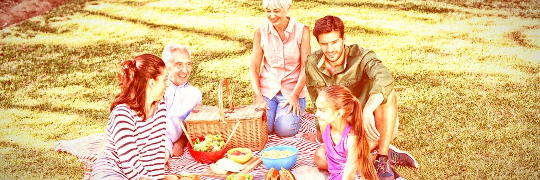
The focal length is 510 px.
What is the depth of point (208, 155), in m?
4.89
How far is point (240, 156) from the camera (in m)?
4.74
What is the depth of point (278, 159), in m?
4.55
